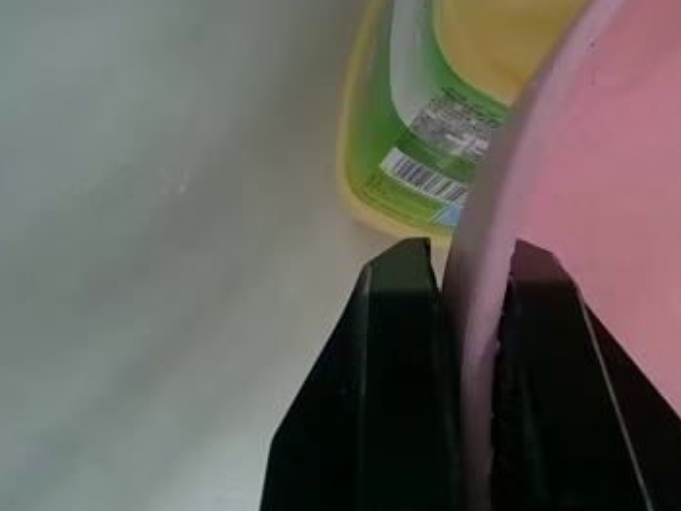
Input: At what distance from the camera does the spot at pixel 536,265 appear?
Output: 7.7 centimeters.
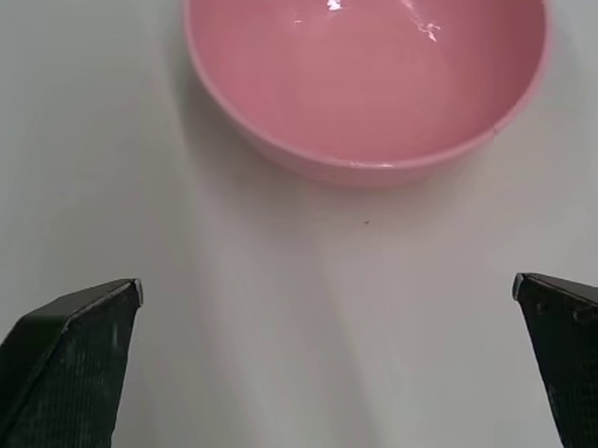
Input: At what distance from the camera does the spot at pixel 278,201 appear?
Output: 23.1 centimeters.
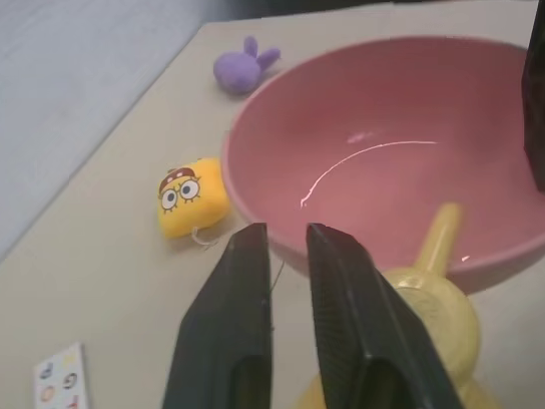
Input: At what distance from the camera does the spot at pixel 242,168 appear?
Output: 18.5 centimeters.
